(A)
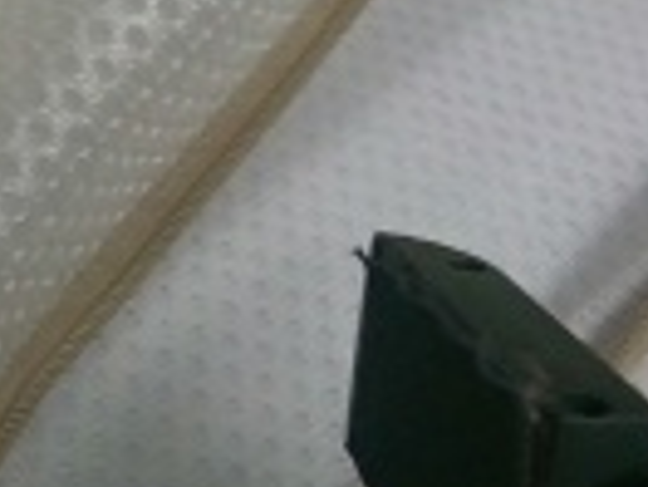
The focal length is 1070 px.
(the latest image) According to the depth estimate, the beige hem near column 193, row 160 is 16.2 centimeters from the camera.
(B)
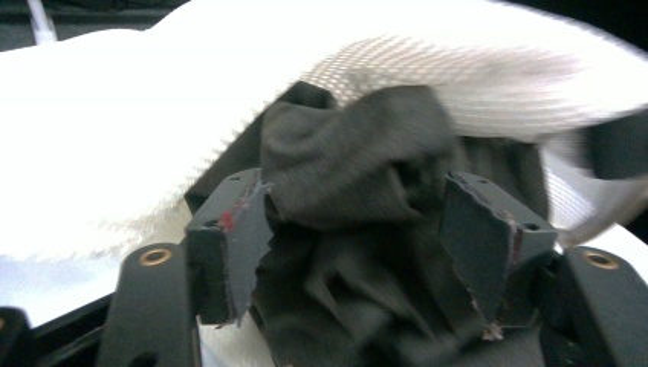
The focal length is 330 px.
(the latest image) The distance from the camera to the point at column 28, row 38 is 132.4 centimeters.
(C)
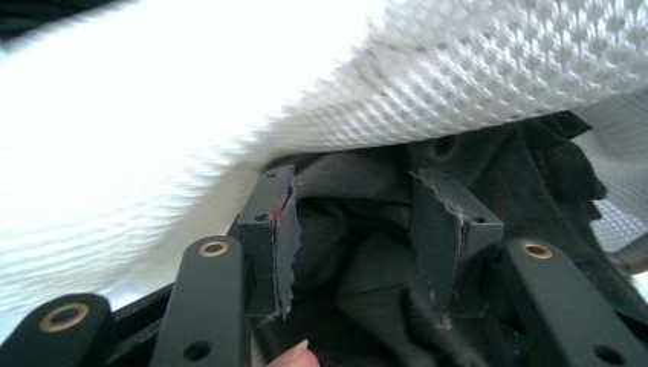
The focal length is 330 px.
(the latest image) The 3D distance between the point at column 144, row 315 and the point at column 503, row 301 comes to 7.1 centimeters.
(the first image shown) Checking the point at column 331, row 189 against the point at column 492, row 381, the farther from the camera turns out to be the point at column 331, row 189.
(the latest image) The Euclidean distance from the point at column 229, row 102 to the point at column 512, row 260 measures 10.0 centimeters.
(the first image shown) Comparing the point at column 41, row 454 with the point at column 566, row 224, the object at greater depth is the point at column 566, row 224.
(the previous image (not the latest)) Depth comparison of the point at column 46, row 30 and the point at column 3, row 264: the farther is the point at column 46, row 30.
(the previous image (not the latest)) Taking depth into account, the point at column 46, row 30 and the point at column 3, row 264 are 163.1 centimeters apart.
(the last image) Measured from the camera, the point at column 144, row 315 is 6.2 centimeters away.
